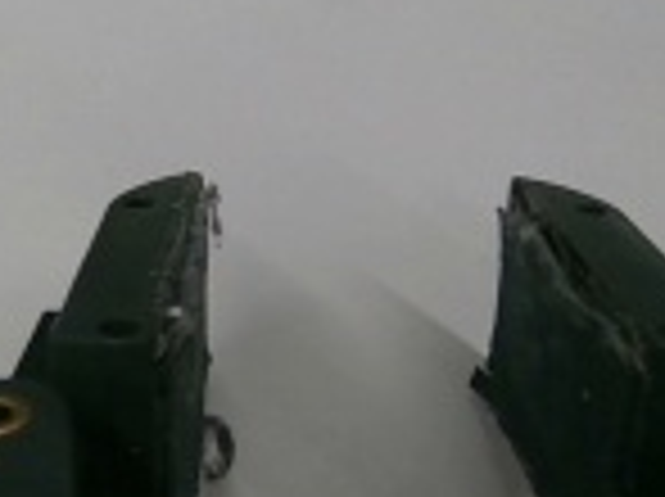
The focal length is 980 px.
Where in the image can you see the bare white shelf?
(337,29)

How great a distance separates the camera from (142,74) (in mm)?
148

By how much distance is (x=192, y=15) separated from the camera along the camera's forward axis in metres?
0.158

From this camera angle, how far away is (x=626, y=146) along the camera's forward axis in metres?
0.146

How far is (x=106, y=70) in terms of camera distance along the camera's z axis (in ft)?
0.487

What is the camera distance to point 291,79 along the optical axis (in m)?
0.151

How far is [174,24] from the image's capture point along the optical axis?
156mm
